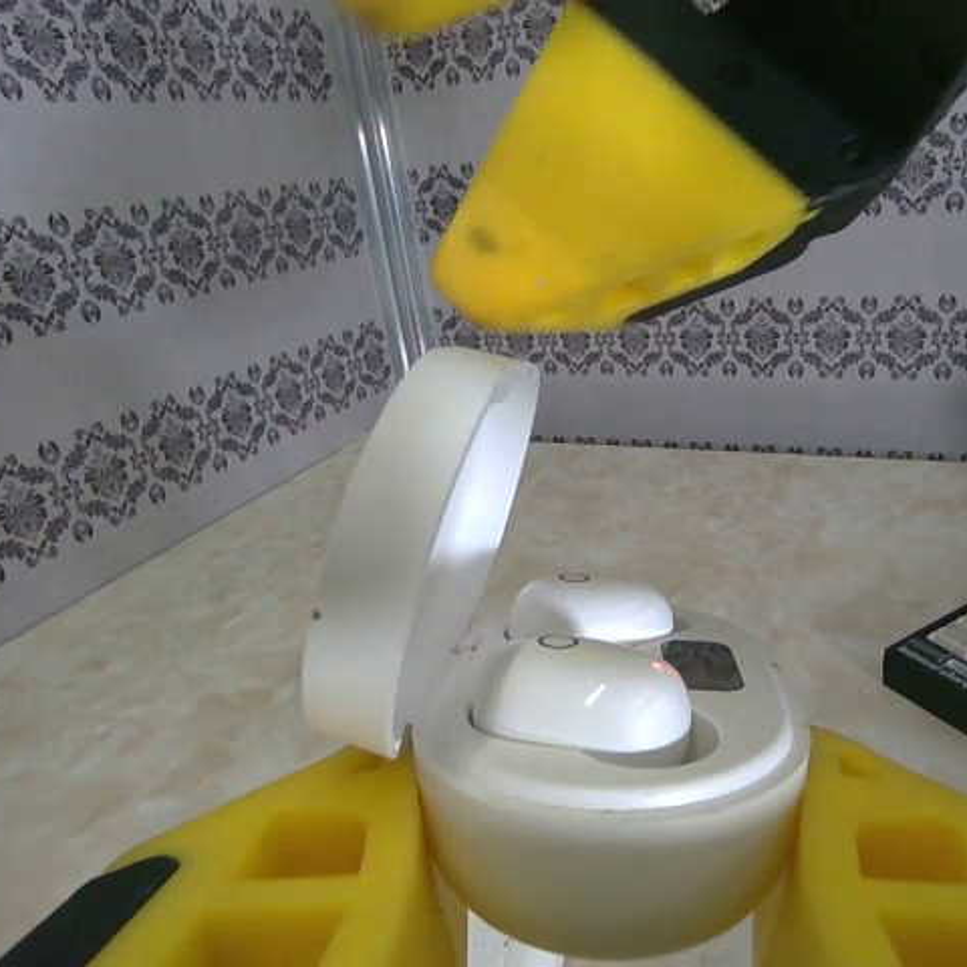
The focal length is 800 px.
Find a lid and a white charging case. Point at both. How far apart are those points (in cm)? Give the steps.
Lid: pixel (418, 532), depth: about 6.1 cm
White charging case: pixel (587, 855), depth: about 6.3 cm
Gap across the image: about 2.9 cm
Depth gap = 6.3 - 6.1 = 0.2 cm
Straight-line distance = sqrt(gap across the image^2 + depth gap^2) = sqrt(2.9^2 + 0.2^2) = 2.9 cm
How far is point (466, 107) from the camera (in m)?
0.70
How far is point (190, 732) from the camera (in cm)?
38.5
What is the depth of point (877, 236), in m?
0.63
